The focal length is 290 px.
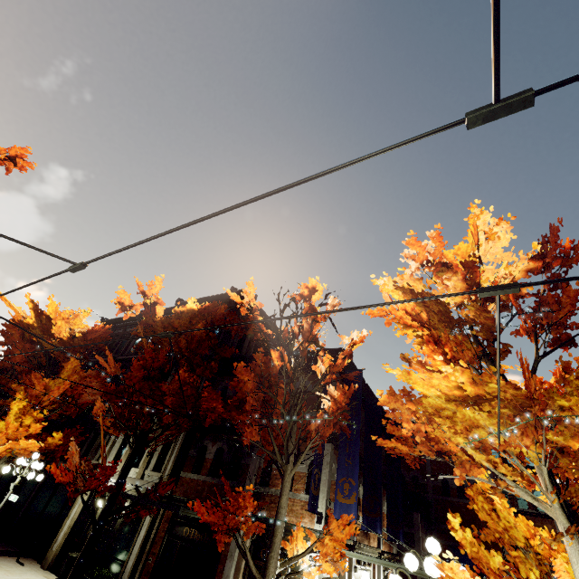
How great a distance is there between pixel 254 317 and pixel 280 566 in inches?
252

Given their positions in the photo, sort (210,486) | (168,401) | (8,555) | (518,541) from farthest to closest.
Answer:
(8,555), (210,486), (168,401), (518,541)

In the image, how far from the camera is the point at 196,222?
7.26 ft

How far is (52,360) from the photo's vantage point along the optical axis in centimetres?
1503

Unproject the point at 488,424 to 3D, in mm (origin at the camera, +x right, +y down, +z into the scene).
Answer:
(3317, 2259, 4836)

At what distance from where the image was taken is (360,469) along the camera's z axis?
43.0 feet

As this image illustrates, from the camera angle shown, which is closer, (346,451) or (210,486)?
(346,451)

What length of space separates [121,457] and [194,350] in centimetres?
922

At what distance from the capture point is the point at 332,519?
7074 millimetres

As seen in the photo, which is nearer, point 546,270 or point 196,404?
point 546,270

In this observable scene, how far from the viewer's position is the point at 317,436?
754 cm

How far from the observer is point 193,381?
977 cm

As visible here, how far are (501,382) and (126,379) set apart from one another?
9.36 metres

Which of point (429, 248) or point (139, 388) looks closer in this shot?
point (429, 248)

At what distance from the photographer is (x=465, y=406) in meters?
4.95

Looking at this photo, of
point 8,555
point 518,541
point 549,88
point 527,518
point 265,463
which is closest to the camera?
point 549,88

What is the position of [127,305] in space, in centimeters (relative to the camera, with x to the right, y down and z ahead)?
(-638, 62, 1138)

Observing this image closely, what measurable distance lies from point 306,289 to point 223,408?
13.9 feet

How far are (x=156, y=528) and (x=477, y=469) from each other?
12313 millimetres

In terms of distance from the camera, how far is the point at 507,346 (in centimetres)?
495

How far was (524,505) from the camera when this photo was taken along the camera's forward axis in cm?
1897

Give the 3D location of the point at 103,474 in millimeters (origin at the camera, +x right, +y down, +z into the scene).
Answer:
(-5072, 5048, 7898)

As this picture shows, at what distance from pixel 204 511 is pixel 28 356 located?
1478 centimetres
